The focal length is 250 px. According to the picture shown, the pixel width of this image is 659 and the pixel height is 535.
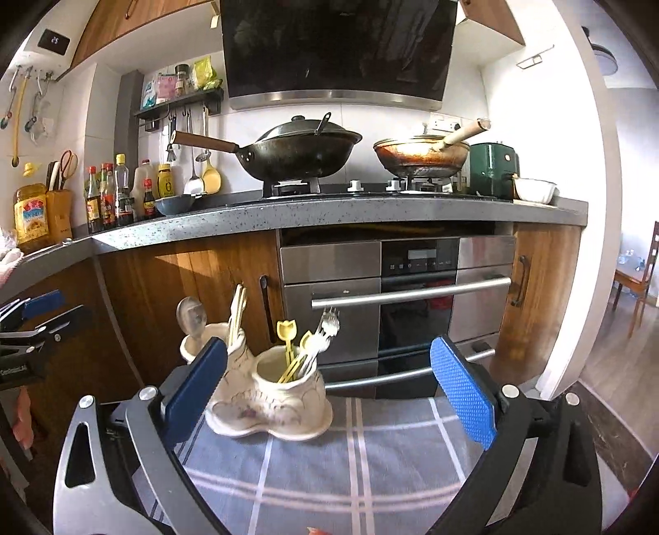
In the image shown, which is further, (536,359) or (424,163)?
(536,359)

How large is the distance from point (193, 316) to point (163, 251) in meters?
0.26

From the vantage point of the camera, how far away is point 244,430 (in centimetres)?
27.8

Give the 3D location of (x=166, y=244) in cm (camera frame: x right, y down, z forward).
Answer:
(-33.0, -5.1, 44.4)

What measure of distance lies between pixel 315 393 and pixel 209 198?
894mm

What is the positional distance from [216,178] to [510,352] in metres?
1.25

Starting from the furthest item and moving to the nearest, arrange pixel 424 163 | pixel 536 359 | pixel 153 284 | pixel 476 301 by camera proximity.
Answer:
pixel 536 359 > pixel 424 163 > pixel 476 301 > pixel 153 284

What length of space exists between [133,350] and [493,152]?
142.8 centimetres

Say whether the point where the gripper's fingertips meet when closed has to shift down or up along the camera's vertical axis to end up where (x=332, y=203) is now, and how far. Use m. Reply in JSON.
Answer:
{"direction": "up", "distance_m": 0.153}

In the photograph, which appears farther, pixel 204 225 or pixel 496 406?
pixel 204 225

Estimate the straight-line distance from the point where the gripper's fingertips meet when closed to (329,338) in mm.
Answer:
167

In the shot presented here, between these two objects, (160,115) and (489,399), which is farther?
(160,115)

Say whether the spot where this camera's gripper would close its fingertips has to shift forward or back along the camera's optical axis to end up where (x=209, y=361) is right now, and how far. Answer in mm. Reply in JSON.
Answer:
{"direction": "back", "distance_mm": 38}

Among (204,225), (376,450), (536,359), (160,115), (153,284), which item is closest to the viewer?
(376,450)

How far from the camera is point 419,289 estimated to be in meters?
0.49

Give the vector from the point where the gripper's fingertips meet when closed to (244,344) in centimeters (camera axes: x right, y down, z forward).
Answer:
(-9.8, 5.1, 14.8)

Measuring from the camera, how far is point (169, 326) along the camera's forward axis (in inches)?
19.54

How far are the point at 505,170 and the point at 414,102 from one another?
477mm

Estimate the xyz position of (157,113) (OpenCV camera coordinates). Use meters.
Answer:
(-0.709, -0.651, 0.727)

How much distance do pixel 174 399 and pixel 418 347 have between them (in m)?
0.61

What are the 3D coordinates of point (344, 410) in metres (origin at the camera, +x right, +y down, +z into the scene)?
(0.026, 0.213, 0.341)

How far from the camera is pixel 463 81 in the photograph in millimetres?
866

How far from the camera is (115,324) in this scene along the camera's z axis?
47.3cm

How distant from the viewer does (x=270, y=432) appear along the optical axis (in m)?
0.28

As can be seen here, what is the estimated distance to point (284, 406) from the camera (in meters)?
0.25

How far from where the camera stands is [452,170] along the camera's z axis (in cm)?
66.2

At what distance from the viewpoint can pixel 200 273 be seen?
0.47 meters
